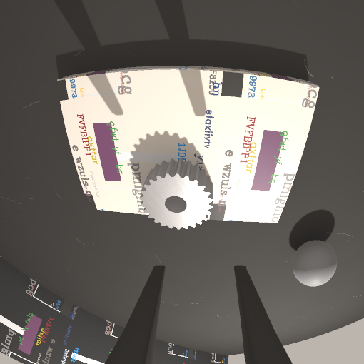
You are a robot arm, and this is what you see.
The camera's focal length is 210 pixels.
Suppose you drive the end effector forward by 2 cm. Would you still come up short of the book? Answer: Yes.
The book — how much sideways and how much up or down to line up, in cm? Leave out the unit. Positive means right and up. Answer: -0.9, +7.6
